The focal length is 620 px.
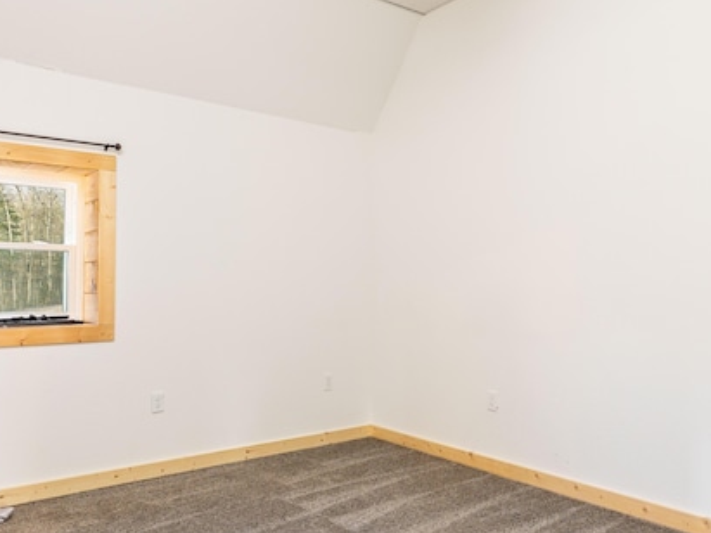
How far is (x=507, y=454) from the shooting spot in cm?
373

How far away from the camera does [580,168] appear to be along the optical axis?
339 cm

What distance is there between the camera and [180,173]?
3.91m

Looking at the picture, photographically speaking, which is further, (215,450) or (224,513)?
(215,450)

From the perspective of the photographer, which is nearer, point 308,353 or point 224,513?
point 224,513

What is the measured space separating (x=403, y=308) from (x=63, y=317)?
2.29m

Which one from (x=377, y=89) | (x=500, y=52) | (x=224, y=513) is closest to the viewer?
(x=224, y=513)

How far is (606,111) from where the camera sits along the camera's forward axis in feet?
10.8

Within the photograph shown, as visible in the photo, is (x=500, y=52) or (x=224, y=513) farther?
(x=500, y=52)

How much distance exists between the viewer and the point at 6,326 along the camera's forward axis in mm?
3367

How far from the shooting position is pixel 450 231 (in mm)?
4166

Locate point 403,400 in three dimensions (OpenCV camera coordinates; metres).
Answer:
(0.36, 0.99, 4.52)

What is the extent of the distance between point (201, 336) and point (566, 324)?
2.24 meters

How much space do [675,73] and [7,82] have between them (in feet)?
11.2

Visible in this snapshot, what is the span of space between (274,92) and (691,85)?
2.51 m

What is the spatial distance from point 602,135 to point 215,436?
9.70 ft

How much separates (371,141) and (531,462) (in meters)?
2.65

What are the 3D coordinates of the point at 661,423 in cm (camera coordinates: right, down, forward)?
(151, 77, 299)

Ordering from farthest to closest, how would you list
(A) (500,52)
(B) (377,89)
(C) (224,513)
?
(B) (377,89) → (A) (500,52) → (C) (224,513)

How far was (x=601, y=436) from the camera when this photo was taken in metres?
3.25

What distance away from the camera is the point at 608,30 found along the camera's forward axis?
3.28 meters

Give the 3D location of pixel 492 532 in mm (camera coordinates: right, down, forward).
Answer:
(647, 1257, 2875)

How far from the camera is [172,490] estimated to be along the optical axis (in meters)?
3.48
